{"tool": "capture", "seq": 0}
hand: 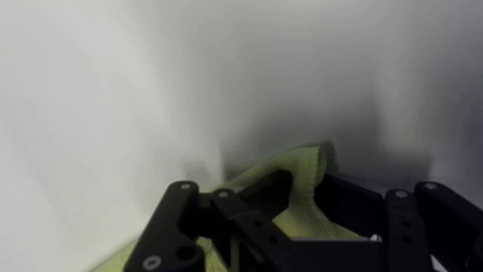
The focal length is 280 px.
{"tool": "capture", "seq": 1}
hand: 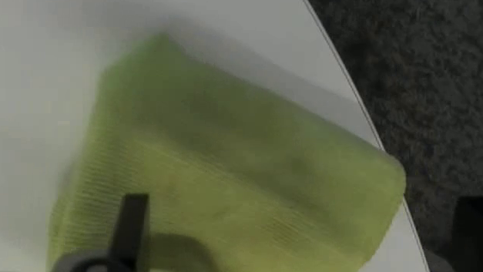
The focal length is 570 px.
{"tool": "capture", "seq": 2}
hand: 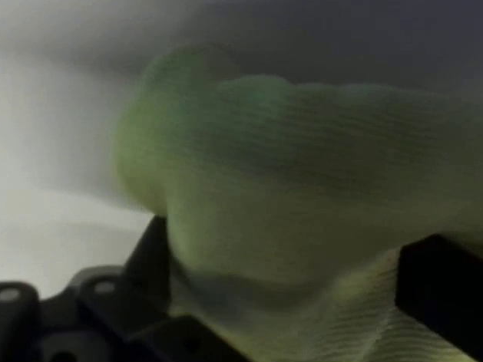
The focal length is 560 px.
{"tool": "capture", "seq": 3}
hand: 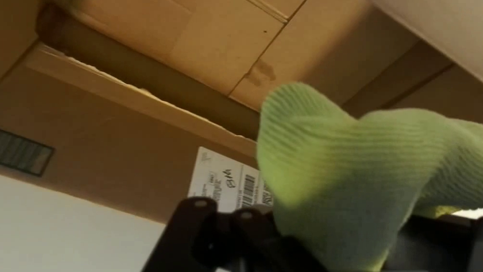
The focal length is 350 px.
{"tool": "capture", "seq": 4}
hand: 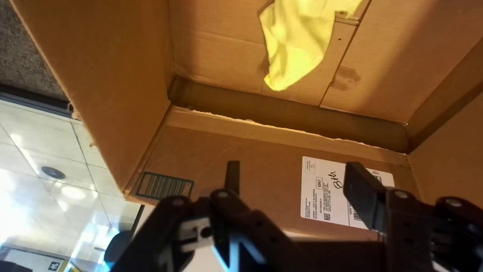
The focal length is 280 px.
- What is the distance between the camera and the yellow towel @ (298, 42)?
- 419 millimetres
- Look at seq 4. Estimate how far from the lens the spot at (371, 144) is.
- 511 millimetres
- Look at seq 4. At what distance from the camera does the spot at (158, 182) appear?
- 382 millimetres
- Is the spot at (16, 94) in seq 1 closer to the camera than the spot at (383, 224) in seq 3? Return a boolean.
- False
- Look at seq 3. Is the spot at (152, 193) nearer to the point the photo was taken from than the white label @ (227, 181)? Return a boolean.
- True
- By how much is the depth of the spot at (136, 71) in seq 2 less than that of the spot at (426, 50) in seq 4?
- 283 millimetres
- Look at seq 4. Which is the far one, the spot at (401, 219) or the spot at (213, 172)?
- The spot at (213, 172)
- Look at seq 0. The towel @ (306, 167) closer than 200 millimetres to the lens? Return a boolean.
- True
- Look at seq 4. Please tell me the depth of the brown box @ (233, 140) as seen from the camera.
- 434 millimetres
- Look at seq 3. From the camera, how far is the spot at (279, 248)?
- 101 millimetres
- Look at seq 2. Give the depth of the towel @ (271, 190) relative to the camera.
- 114 millimetres
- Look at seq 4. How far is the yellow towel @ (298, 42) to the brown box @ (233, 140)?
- 179 millimetres
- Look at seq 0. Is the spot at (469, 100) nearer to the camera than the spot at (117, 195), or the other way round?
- The spot at (469, 100)
